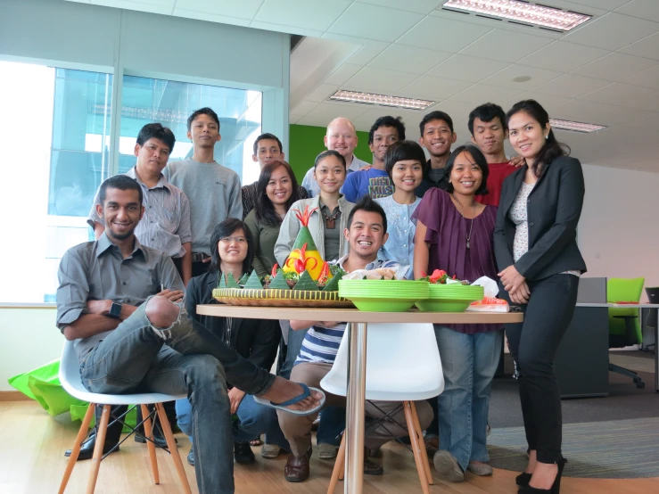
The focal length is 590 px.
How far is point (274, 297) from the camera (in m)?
1.36
